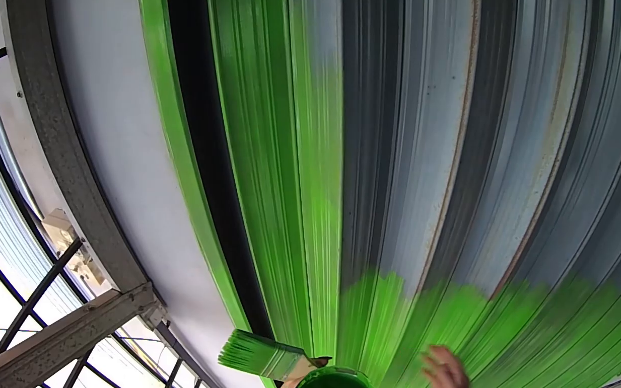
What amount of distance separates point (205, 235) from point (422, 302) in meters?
0.448

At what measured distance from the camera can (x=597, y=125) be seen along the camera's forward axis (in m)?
0.333

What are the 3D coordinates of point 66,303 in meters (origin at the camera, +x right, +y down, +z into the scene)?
(-1.349, 0.629, 1.248)

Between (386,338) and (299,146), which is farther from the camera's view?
(386,338)

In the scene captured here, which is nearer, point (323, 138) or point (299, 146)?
point (323, 138)

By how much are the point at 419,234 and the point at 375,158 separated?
0.513ft

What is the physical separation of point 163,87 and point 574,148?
2.141ft

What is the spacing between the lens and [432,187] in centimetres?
43.7

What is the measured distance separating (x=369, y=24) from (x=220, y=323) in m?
0.729

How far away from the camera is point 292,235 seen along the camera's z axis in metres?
0.605

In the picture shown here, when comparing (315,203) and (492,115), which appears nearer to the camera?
(492,115)

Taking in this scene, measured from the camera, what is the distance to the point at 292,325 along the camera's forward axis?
774 mm

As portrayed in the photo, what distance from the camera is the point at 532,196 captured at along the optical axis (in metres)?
0.404

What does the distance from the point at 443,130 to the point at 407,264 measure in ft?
0.918

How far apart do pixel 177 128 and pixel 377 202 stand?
0.338 metres

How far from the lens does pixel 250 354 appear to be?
0.278 metres

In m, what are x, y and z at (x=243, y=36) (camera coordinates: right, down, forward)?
(-0.089, -0.205, 0.364)

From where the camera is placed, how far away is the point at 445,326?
680mm

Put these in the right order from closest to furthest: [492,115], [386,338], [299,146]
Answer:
[492,115]
[299,146]
[386,338]

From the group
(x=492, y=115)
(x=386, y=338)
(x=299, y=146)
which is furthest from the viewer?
(x=386, y=338)

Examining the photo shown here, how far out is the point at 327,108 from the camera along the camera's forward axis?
1.299 feet

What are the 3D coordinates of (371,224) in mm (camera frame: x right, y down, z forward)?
(107, 53, 536)

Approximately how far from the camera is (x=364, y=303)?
0.693 m
